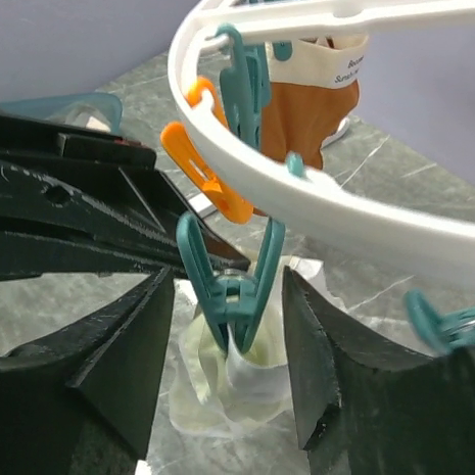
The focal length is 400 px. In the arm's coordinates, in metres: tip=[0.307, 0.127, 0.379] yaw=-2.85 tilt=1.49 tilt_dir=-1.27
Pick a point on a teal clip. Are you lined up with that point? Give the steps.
Teal clip: at (231, 296)
Spot straight below the gripper: (226, 277)
Error right in the picture ≈ 0.002 m
Error up in the picture ≈ -0.007 m
Picture right, in the arm's axes = (cos(yaw), sin(yaw)) = (cos(-2.85), sin(-2.85)) = (-0.958, -0.287)
Picture up, in the arm's axes = (-sin(yaw), cos(yaw)) = (0.287, -0.958)
Move = error right × picture right + error up × picture up = 0.002 × (-0.958, -0.287) + (-0.007) × (0.287, -0.958) = (-0.004, 0.006) m
New position = tip + move = (0.307, 0.127) + (-0.004, 0.006) = (0.303, 0.133) m
Distance to move = √((-0.004)² + 0.006²) = 0.007 m
Lined up (within 0.02 m)? 0.007 < 0.02, so yes
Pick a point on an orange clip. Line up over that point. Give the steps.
Orange clip: at (236, 208)
Spot straight below the gripper: (226, 277)
Error right in the picture ≈ 0.000 m
Error up in the picture ≈ 0.048 m
Picture right, in the arm's axes = (cos(yaw), sin(yaw)) = (cos(-2.85), sin(-2.85)) = (-0.958, -0.287)
Picture up, in the arm's axes = (-sin(yaw), cos(yaw)) = (0.287, -0.958)
Move = error right × picture right + error up × picture up = 0.000 × (-0.958, -0.287) + 0.048 × (0.287, -0.958) = (0.014, -0.046) m
New position = tip + move = (0.307, 0.127) + (0.014, -0.046) = (0.321, 0.081) m
Distance to move = √(0.014² + (-0.046)²) = 0.048 m
Lined up before the move (within 0.02 m)? 0.048 ≥ 0.02, so no
